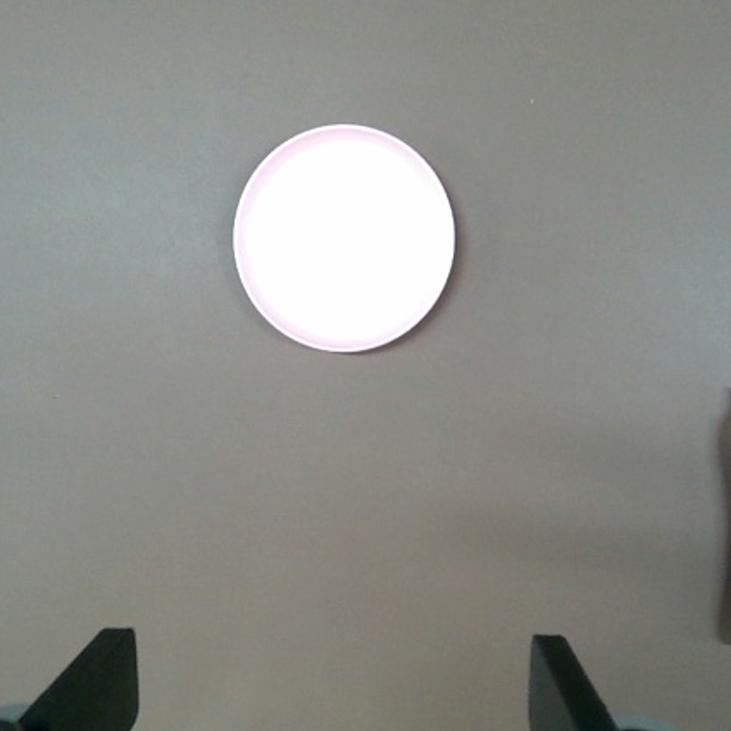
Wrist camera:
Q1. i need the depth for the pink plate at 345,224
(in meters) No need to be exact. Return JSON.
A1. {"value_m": 0.61}

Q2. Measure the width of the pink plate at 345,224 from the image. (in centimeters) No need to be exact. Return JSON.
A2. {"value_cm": 20}

